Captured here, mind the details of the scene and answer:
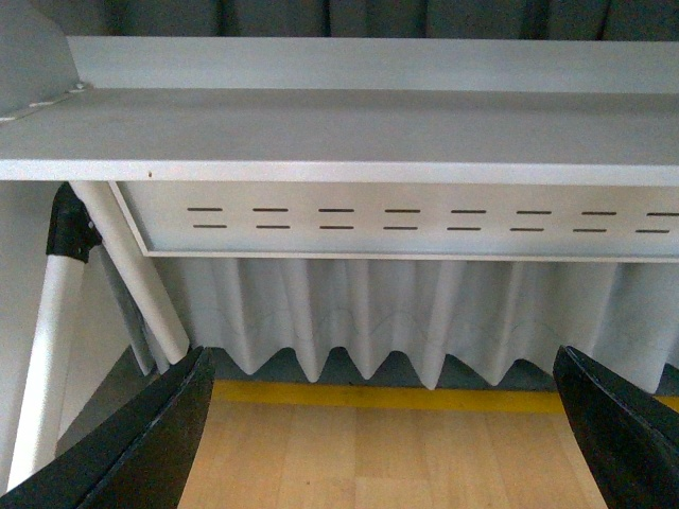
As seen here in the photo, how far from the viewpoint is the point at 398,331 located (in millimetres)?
752

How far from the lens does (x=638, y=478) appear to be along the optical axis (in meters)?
0.07

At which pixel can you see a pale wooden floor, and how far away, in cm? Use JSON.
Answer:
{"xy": [381, 456], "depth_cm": 69.9}

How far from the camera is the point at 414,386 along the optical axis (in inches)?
32.82

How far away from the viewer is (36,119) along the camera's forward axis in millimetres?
446

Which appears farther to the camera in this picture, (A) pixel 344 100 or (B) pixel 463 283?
(B) pixel 463 283

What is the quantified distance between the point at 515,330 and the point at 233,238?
511mm

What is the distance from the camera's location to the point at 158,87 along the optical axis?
0.52 meters

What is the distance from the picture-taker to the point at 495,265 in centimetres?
69.8

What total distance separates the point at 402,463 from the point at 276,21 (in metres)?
0.67

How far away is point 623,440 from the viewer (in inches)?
3.04

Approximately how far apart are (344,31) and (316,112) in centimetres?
13.7

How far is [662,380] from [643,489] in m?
0.84

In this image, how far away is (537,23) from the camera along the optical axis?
0.54m

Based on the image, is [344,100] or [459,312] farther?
[459,312]

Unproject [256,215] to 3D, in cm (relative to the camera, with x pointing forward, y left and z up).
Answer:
(55.3, 10.8, 5.9)

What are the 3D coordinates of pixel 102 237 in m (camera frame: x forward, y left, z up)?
(0.519, 0.292, 0.029)

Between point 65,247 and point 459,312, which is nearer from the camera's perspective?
point 65,247
